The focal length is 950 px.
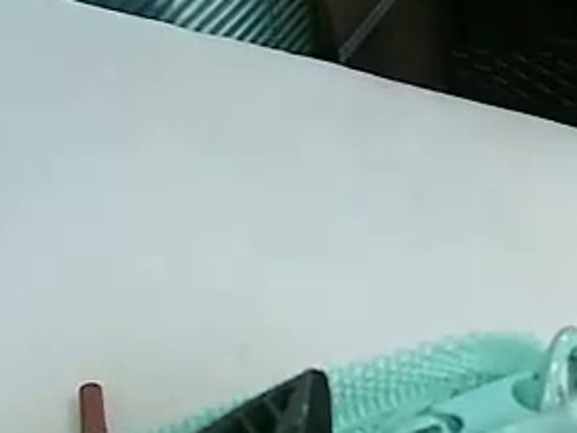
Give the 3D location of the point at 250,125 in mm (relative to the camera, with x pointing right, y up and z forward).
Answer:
(-17, 41, 436)

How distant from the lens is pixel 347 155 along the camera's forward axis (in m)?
0.417

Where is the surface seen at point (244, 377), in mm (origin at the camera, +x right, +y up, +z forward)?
(-16, -60, 355)

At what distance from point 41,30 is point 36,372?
0.199m

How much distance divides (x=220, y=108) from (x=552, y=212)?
0.159 m

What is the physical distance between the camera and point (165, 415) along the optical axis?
34.9cm

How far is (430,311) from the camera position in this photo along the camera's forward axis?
361mm

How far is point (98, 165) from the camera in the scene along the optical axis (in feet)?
1.417

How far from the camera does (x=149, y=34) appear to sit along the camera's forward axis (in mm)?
483

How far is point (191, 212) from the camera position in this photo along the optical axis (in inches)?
16.07

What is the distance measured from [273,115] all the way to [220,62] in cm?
4.6

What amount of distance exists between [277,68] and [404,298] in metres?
0.146

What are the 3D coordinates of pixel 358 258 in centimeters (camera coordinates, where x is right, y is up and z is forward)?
(2.8, -1.7, 38.2)

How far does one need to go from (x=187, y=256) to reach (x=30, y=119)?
11.5cm

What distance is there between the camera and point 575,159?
0.399 m

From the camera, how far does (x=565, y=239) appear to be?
1.226ft

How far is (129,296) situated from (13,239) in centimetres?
6.1

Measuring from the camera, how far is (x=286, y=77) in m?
0.454
